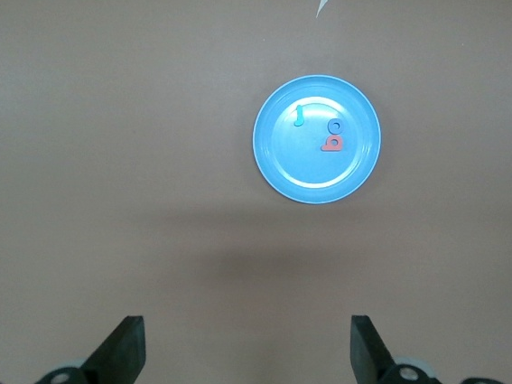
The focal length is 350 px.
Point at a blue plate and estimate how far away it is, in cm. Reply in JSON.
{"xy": [317, 128], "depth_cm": 55.3}
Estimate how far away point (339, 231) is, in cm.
58.5
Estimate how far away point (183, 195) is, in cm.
57.4
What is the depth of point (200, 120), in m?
0.56
